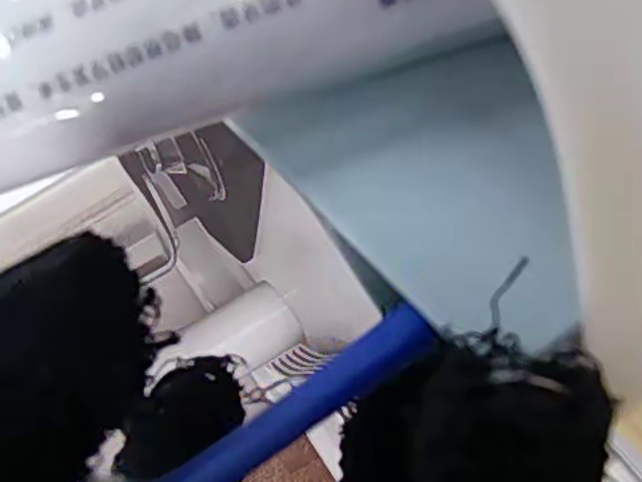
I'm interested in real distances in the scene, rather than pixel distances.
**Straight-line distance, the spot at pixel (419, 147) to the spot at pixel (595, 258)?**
approximately 0.035 meters

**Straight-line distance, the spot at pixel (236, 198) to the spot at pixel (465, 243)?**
approximately 0.504 meters

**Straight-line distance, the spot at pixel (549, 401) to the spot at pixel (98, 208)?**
approximately 0.565 meters

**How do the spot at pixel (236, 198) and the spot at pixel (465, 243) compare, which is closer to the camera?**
the spot at pixel (465, 243)

